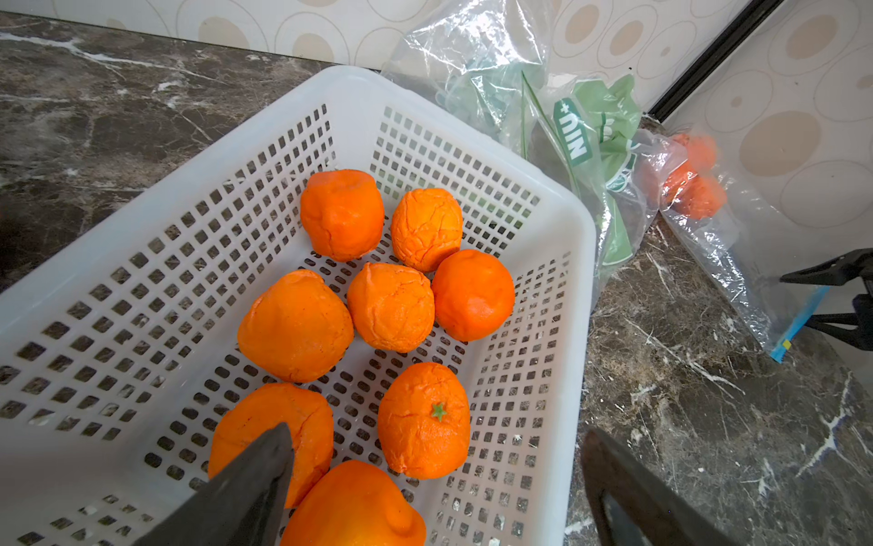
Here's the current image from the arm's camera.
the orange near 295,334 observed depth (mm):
186
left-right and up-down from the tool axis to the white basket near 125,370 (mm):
177 to the left, 39 down
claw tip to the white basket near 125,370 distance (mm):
194
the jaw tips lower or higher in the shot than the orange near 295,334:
lower
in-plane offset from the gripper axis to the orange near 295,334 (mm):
84 to the left, 28 down
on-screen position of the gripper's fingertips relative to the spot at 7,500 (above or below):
above
